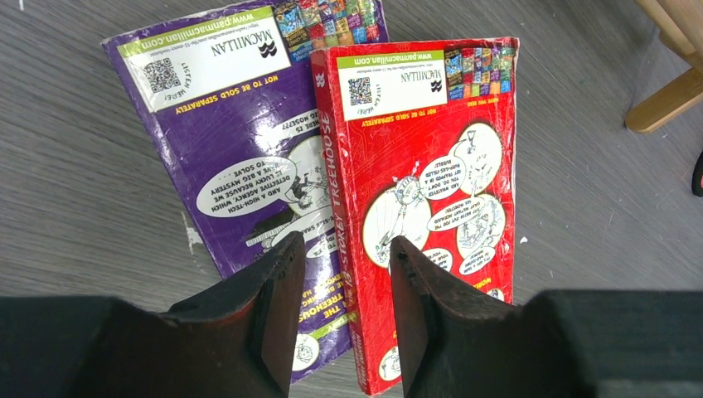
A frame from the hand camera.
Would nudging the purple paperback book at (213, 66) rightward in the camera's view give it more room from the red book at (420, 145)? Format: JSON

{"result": "no"}

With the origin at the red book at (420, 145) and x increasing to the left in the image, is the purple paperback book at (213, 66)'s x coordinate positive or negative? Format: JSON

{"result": "positive"}

